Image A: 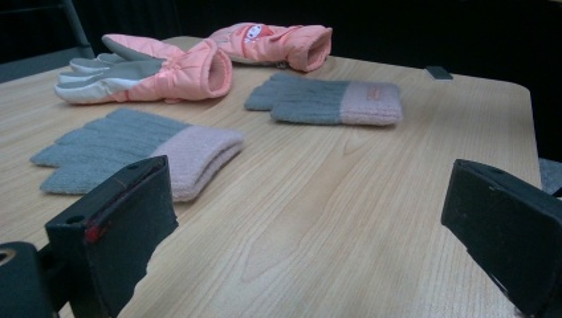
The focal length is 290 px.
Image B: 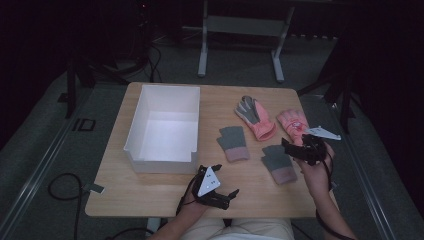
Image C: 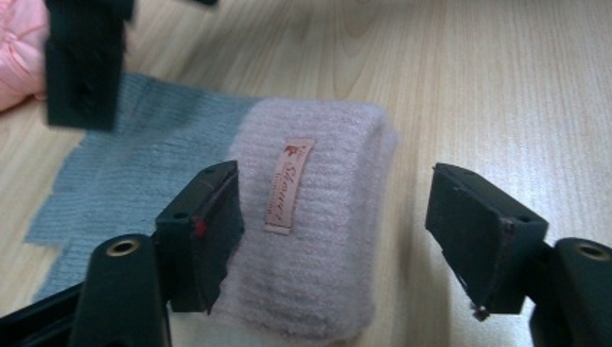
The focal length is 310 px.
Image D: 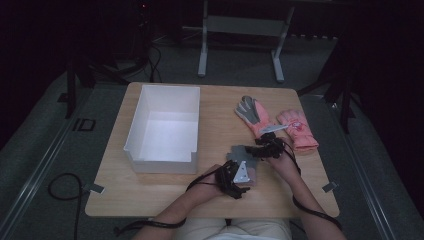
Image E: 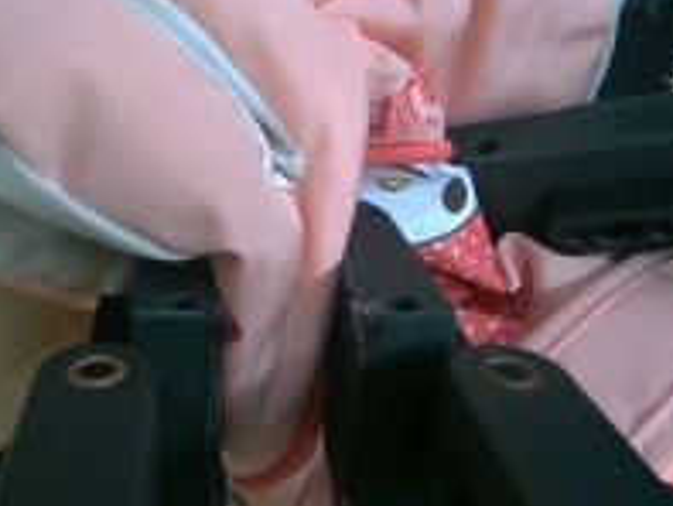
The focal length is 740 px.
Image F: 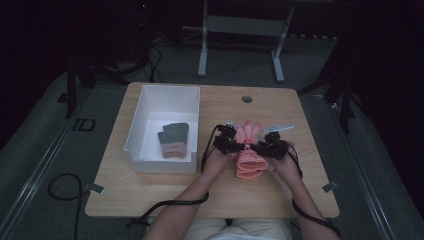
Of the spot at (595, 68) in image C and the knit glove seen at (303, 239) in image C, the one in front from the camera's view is the knit glove seen at (303, 239) in image C.
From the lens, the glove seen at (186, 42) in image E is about 7 centimeters away.
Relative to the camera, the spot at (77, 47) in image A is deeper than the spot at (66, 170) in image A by 123 centimeters.
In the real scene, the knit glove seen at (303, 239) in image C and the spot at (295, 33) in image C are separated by 14 centimeters, point to point.
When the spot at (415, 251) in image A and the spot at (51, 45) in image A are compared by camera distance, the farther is the spot at (51, 45) in image A.
